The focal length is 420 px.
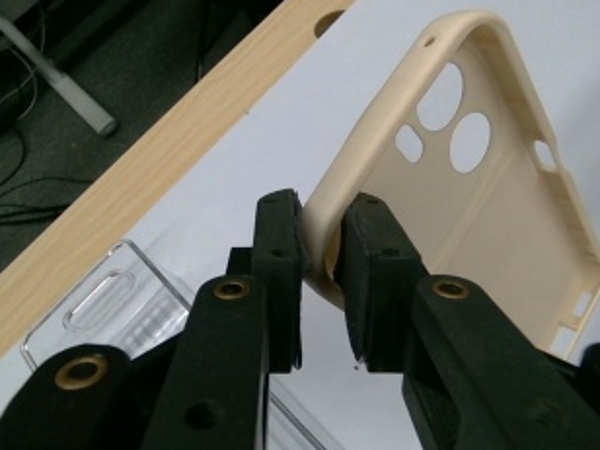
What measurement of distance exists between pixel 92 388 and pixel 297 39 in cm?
46.1

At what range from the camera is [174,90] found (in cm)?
133.4

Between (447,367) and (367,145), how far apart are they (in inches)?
2.30

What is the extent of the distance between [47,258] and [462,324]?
1.430ft

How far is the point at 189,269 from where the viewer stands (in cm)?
34.5

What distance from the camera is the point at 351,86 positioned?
388 mm

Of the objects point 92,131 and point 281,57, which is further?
point 92,131

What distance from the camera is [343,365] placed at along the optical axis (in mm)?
289

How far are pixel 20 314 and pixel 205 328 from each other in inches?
16.07

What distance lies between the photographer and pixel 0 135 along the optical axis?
141.9 centimetres

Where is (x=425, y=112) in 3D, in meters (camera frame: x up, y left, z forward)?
(0.096, -0.106, 0.360)

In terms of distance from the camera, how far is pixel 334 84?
1.289ft

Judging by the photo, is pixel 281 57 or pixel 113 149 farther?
pixel 113 149

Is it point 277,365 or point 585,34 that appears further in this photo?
point 585,34

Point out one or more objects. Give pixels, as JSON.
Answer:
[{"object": "beige phone case", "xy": [482, 203]}]

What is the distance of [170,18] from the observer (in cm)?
149.4

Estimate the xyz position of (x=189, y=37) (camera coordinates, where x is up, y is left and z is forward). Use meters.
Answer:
(0.636, 0.374, 1.423)

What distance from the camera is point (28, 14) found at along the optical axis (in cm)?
142.1
